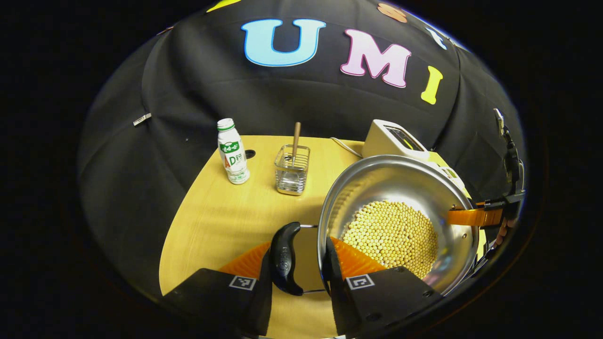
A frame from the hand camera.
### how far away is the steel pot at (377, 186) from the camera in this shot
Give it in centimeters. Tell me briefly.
Depth: 22.1 cm.

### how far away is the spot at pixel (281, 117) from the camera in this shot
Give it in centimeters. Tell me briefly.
Depth: 65.3 cm.

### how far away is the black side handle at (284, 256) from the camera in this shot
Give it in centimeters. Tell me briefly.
Depth: 10.4 cm.

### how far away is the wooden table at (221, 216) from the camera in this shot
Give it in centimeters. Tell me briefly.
Depth: 31.2 cm.

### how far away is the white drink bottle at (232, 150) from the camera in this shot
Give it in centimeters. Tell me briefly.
Depth: 32.2 cm.

